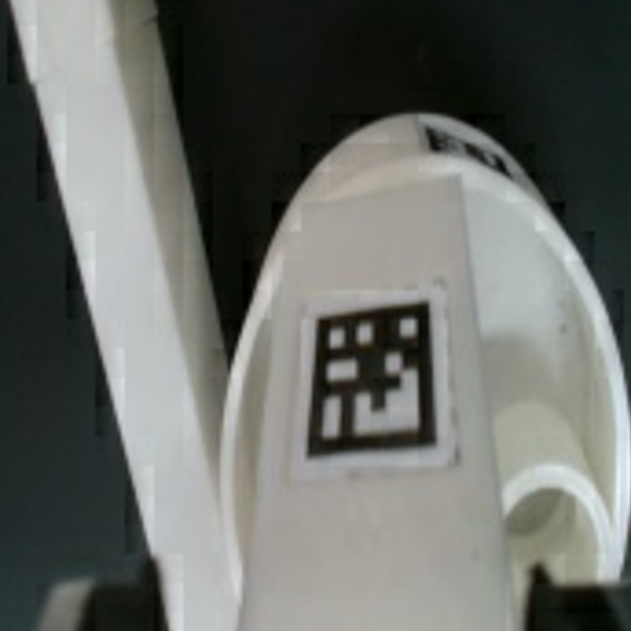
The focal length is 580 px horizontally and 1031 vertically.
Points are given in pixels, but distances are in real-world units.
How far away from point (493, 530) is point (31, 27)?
0.11 metres

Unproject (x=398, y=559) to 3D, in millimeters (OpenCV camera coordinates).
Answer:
(11, 19, 79)

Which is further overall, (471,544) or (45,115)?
(45,115)

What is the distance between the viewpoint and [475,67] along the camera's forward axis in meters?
0.15

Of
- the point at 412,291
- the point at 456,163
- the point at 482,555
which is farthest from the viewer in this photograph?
the point at 456,163

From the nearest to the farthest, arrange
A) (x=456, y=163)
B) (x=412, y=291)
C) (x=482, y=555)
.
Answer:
1. (x=482, y=555)
2. (x=412, y=291)
3. (x=456, y=163)

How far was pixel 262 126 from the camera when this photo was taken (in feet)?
0.53

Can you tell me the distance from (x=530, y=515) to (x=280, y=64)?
10.2cm

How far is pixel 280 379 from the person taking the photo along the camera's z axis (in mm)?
102

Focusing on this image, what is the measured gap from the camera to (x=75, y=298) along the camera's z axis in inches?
6.90

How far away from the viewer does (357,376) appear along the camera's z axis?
0.321ft

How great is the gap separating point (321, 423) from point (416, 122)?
0.238ft

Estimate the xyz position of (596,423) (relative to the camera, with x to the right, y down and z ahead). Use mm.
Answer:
(72, 16, 151)

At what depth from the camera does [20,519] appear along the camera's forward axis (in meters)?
0.19

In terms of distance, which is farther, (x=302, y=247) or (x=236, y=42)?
(x=236, y=42)

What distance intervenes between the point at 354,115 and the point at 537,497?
81 millimetres

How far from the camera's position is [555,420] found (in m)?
0.16

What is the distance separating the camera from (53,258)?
173 millimetres

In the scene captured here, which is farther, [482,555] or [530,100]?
[530,100]

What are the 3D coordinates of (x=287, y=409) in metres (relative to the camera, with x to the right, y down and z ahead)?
(-0.005, 0.009, 0.098)

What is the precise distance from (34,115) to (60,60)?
42 millimetres

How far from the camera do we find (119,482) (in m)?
0.19

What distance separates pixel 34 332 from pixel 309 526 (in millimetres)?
128
